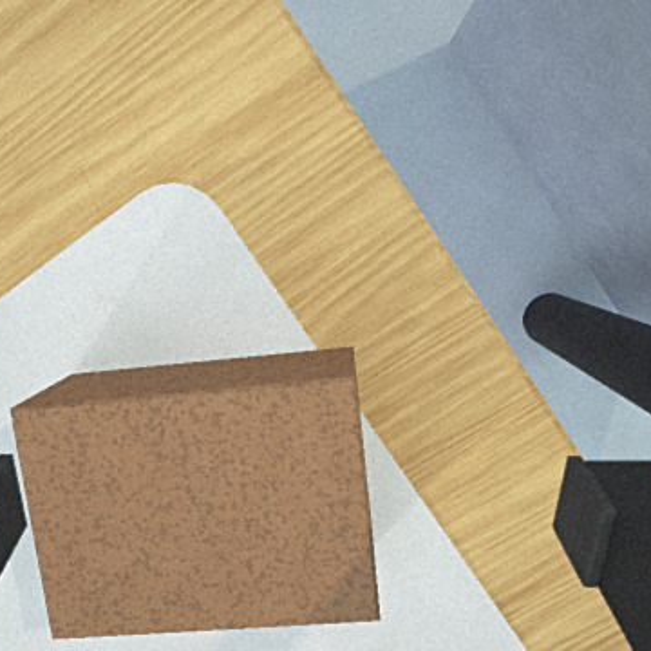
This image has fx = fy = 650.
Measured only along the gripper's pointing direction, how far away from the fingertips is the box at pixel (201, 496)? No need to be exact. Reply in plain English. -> Roughly 34 mm.
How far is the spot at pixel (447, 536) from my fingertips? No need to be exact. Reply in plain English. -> roughly 99 mm
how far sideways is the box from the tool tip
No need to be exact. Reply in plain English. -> Looks like 21 mm to the left.
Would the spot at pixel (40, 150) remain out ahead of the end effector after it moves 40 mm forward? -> yes
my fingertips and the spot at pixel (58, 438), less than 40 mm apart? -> no
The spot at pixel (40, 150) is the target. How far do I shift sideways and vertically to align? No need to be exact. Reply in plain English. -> The offset is 72 mm to the left and 42 mm up.
